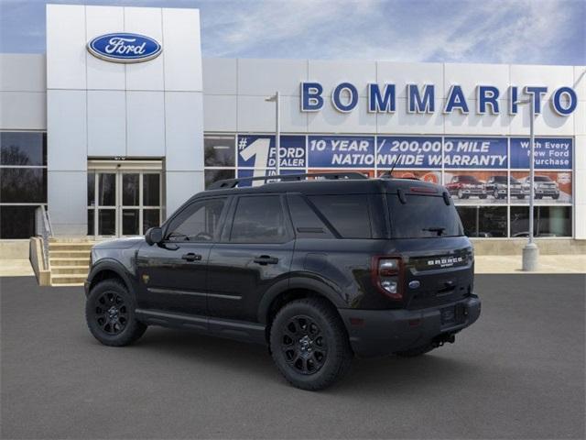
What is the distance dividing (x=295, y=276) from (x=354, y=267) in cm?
64

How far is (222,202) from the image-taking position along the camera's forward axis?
642cm

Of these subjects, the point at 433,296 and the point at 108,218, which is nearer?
the point at 433,296

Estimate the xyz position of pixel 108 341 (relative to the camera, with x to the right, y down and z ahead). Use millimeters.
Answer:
(-2229, 1466, 7176)

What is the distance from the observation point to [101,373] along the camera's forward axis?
19.5 feet

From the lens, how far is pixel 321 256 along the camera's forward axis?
5.36 metres

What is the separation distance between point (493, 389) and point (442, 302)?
2.95 ft

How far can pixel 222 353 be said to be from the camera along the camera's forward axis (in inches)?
269

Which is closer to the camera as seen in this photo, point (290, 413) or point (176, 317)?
point (290, 413)

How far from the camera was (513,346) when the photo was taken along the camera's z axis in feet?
23.9

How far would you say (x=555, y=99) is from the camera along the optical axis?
70.8 ft

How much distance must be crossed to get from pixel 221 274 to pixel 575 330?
5282 mm

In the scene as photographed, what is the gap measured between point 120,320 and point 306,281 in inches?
117

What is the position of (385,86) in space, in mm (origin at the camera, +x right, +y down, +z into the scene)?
(3251, -4661, 20781)

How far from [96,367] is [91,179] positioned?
15110mm

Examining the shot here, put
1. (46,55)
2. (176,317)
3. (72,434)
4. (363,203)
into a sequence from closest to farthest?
(72,434) < (363,203) < (176,317) < (46,55)

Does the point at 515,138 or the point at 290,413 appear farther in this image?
the point at 515,138

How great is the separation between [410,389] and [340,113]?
1627cm

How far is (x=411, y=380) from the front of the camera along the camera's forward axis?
5.69m

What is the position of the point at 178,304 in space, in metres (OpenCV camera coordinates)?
(-1.26, 0.93, 6.50)

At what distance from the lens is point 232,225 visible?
20.4ft

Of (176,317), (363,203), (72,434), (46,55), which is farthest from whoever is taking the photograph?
(46,55)

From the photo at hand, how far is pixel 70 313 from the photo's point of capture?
9.72m
